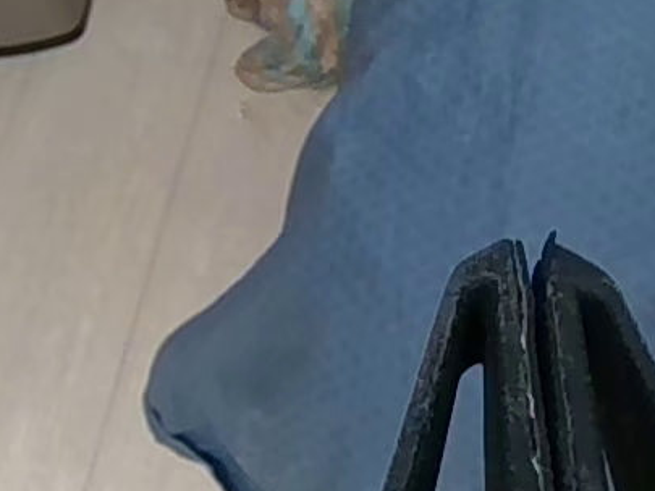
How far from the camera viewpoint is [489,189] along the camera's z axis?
1.243ft

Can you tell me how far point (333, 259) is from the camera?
403mm

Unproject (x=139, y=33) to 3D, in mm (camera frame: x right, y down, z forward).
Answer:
(-237, -273, 1420)

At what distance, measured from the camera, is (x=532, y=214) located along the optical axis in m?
0.370

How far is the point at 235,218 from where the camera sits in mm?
1269

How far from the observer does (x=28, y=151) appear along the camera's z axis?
1354 millimetres

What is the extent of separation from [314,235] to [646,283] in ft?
0.423

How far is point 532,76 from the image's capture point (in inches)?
15.57

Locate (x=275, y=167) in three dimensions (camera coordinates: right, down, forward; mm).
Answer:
(-58, -93, 1295)

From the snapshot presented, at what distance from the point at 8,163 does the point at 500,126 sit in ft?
3.485

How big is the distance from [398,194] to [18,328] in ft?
3.051

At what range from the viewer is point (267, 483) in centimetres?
46.9

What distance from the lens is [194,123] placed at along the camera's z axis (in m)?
1.340

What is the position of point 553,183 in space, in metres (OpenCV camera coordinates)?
(0.082, -0.022, 0.373)

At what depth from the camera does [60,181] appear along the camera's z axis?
52.23 inches

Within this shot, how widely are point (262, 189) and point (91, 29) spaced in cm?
34.8
